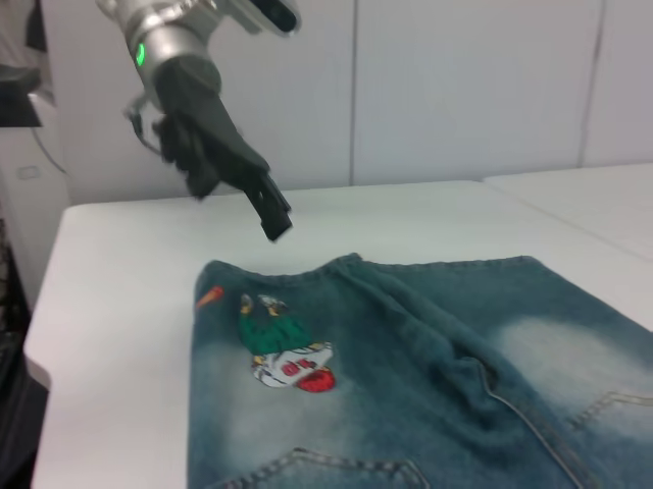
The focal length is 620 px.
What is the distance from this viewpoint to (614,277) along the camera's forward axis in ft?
2.00

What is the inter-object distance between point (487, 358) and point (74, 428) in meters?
0.27

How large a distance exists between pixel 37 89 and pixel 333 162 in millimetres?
987

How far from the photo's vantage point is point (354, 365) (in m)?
0.45

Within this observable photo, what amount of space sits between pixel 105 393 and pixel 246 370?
95 millimetres

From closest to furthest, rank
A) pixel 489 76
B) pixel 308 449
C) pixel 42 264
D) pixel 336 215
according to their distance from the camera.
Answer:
pixel 308 449, pixel 336 215, pixel 489 76, pixel 42 264

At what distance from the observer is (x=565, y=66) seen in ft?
3.09

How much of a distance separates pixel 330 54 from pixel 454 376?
0.57m

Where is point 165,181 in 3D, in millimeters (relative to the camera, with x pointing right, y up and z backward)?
(-233, 90, -863)

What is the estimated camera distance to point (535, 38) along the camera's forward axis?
0.91 m

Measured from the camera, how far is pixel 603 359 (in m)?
0.47

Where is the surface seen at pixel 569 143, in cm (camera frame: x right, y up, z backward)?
(37.9, 16.6, -99.8)

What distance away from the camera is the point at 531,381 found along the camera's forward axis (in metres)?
0.44

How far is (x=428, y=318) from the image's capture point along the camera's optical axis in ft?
1.57

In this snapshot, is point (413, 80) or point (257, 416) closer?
point (257, 416)

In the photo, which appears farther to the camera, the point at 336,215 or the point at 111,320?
the point at 336,215

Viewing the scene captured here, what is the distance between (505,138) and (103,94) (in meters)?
0.59

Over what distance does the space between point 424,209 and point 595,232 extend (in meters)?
0.21

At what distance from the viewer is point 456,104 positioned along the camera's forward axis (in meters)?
0.93

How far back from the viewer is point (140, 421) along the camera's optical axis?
39.7cm

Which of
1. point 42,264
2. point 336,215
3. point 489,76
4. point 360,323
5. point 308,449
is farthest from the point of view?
point 42,264

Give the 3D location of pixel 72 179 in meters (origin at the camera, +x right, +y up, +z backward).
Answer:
(-0.348, 0.089, -0.832)

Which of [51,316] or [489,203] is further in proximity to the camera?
[489,203]
